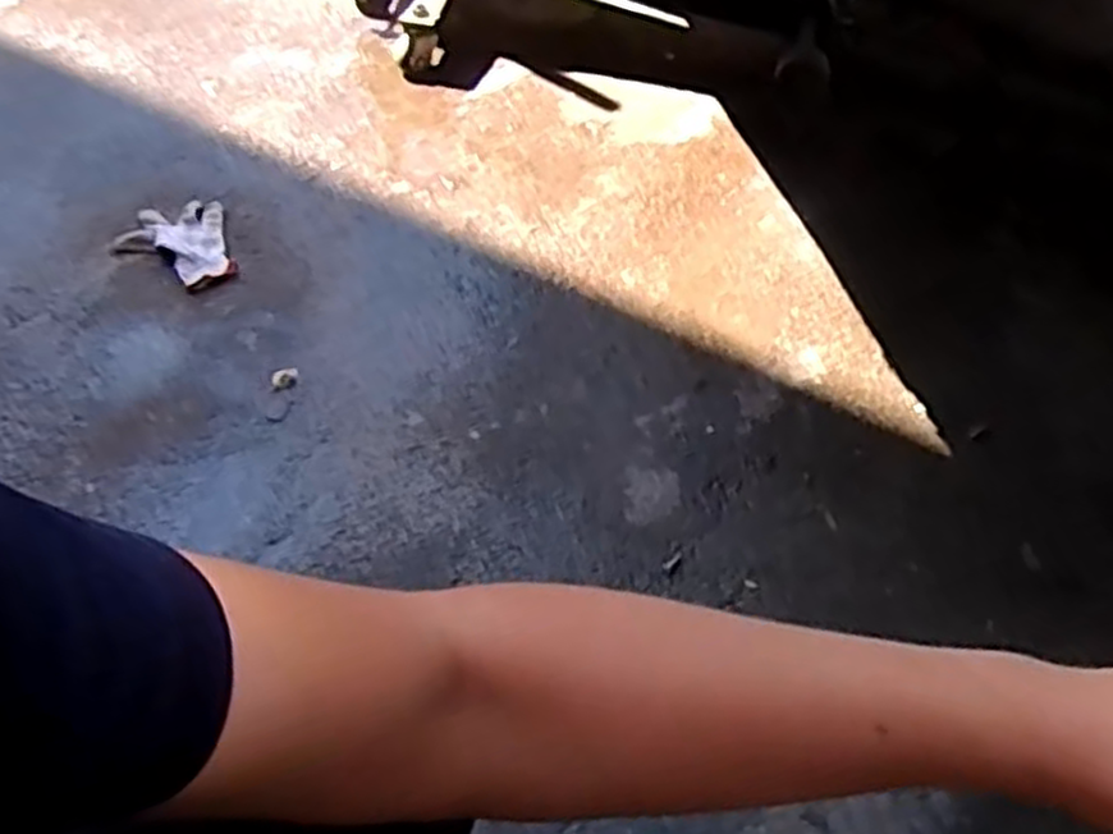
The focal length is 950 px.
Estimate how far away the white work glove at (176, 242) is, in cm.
119.2
